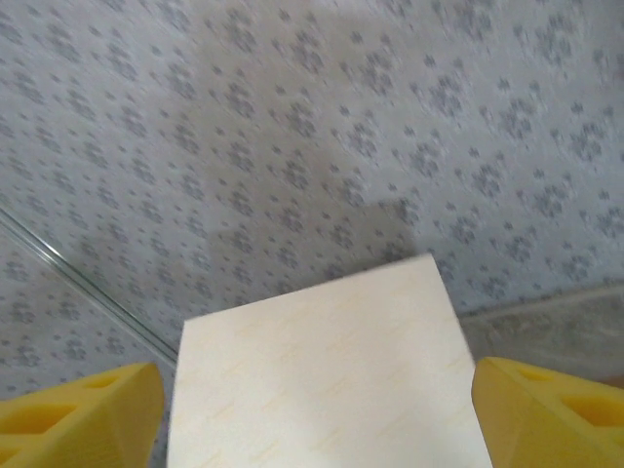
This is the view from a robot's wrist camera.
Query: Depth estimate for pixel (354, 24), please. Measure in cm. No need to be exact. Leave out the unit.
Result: 43
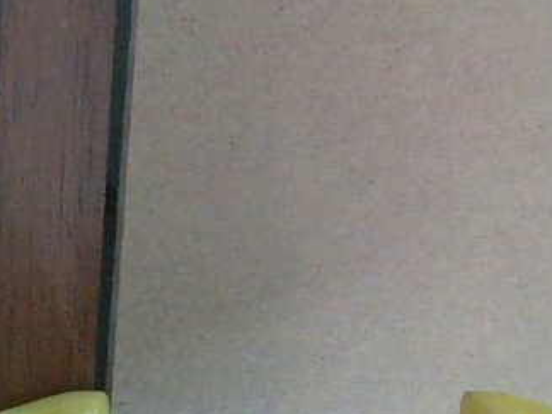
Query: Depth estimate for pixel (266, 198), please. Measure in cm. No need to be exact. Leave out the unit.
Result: 12
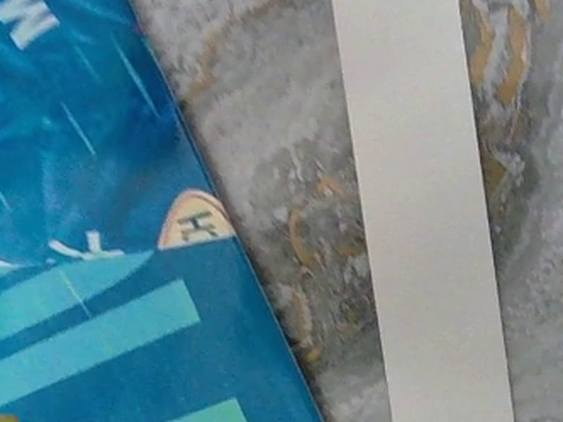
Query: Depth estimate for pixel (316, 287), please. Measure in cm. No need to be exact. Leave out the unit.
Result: 14
